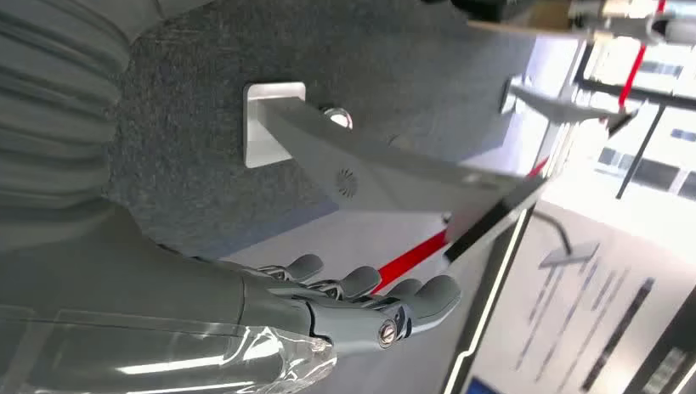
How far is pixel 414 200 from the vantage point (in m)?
1.07

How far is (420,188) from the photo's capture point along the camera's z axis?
104.7 centimetres

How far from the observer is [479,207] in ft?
3.07

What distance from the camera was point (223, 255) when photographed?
1791 millimetres

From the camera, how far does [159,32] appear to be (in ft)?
3.65
